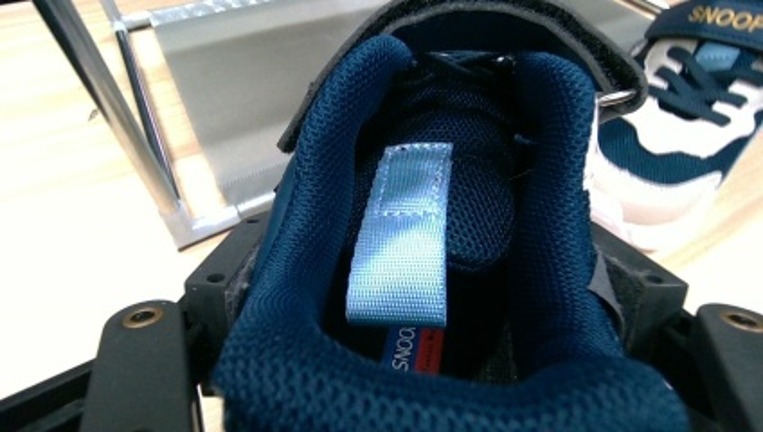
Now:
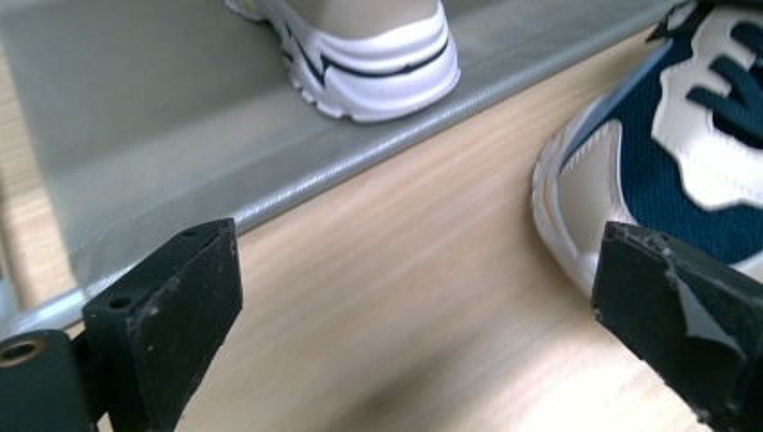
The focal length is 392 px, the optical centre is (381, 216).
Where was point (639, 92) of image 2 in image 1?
hidden
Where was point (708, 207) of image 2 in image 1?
[656, 154]
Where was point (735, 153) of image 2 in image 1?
[674, 122]
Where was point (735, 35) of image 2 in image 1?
[670, 54]
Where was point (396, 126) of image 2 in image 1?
hidden
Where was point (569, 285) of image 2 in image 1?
hidden
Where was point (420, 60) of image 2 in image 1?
hidden
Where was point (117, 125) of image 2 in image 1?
[248, 117]
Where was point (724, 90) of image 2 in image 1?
[664, 86]
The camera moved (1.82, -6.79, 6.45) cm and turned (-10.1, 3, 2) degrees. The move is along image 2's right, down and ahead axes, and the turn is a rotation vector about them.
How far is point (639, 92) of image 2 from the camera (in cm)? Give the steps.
Match in image 1: hidden, so can't triangulate
Depth by eye ≈ 15.4 cm
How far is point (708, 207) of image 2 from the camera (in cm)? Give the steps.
Match in image 1: (656, 154)
Lens distortion: small
Corrected for the turn = (656, 154) rotated by (10.1, -3, -2) degrees = (635, 74)
Disparity in y = 74 − 207 = -133 px
Pixels from centre = 74 − 216 = -142 px
Depth = (focal length × move down − pixels from centre × move ahead) ÷ disparity = (392 × (-6.79) − (-142) × 6.45) ÷ (-133) = (-2661.68 − (-915.9)) ÷ (-133) = -1745.78 ÷ (-133) = 13.1 cm
